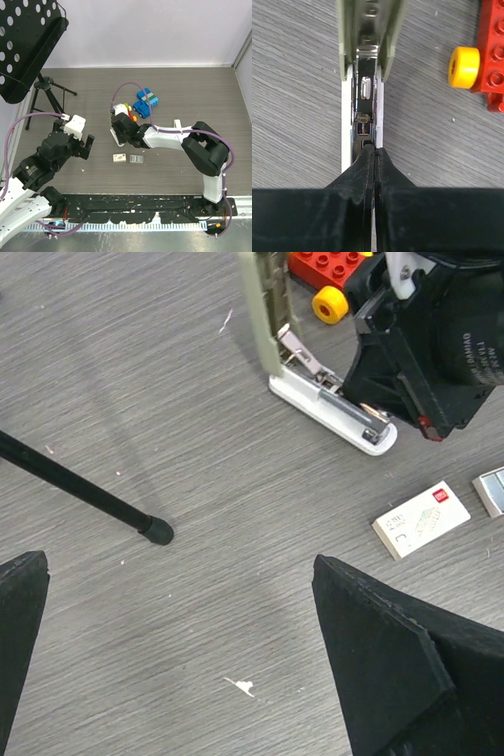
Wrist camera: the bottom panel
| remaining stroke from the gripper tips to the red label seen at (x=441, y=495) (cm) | 12.0 |
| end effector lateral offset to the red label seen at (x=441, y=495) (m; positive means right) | 0.178 |
